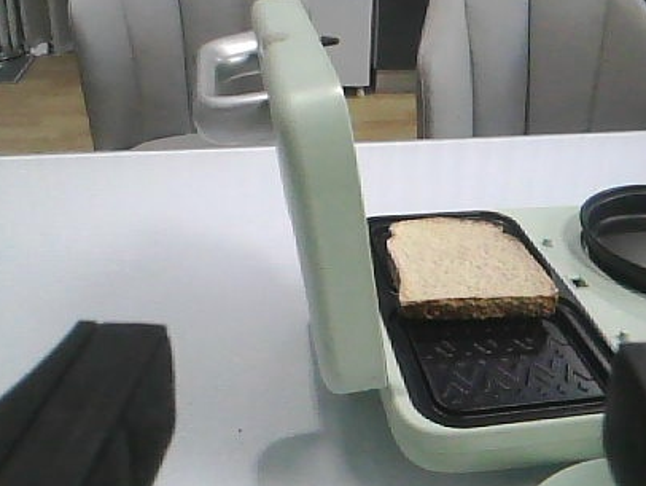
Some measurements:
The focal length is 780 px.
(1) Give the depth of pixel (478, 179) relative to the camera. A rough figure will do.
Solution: 85 cm
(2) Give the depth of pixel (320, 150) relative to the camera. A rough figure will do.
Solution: 33 cm
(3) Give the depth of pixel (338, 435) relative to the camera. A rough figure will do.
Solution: 50 cm
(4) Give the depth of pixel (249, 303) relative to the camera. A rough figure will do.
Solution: 63 cm
